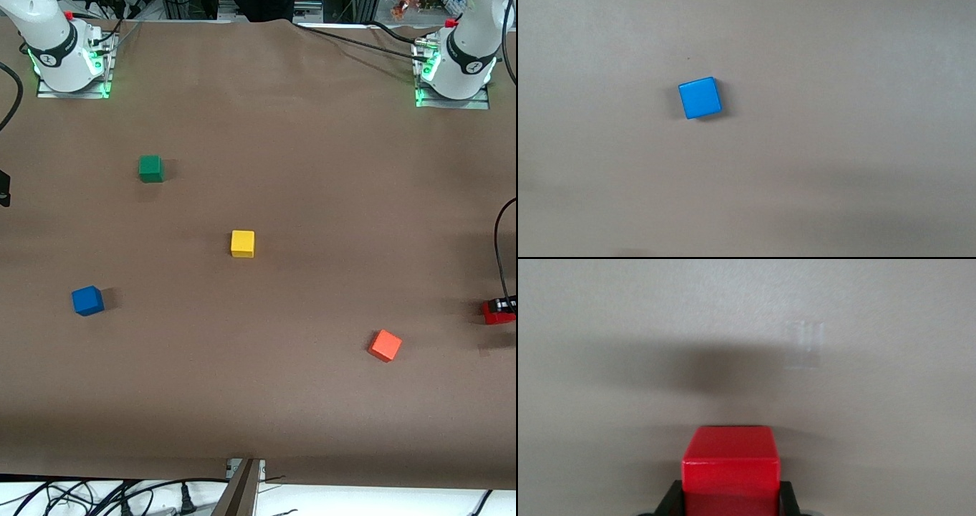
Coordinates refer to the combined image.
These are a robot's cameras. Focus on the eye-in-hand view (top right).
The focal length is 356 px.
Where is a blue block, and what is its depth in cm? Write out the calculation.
Position in the image: (699, 97)
Opposite edges: (682, 103), (720, 93)
Size in the image = √((720 − 682)² + (103 − 93)²) = 39 px
Actual size ≈ 5.3 cm
Distance from the camera = focal length × actual size ÷ size in the image = 356 × 5.3 ÷ 39 = 48.4 cm
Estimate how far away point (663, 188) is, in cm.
56.4
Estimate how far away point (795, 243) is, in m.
0.574
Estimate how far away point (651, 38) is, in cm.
52.5
